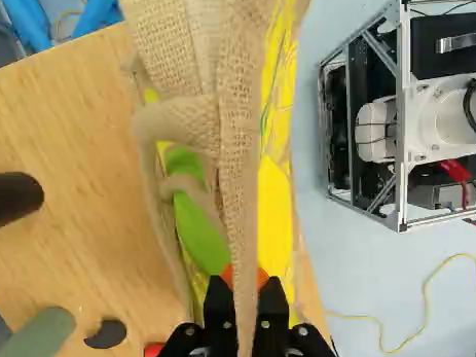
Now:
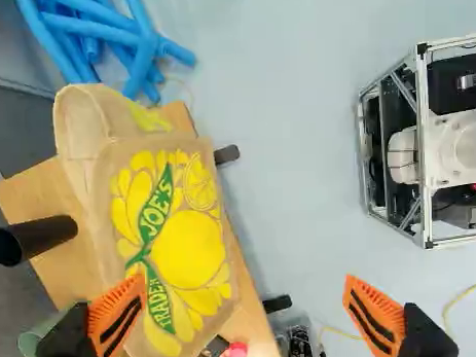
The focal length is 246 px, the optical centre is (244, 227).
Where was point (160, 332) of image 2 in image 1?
hidden
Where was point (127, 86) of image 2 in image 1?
[89, 11]
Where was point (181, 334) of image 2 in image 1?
hidden
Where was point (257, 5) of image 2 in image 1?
out of view
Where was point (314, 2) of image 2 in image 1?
out of view
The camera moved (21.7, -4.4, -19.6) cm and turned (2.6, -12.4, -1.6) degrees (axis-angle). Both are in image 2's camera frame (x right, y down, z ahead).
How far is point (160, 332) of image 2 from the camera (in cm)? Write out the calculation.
Same point in image 1: hidden, so can't triangulate
Depth by eye ≈ 42.4 cm
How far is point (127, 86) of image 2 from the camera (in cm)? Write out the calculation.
Same point in image 1: (89, 11)
Lens distortion: too large to triangulate
Depth by eye ≈ 107.3 cm
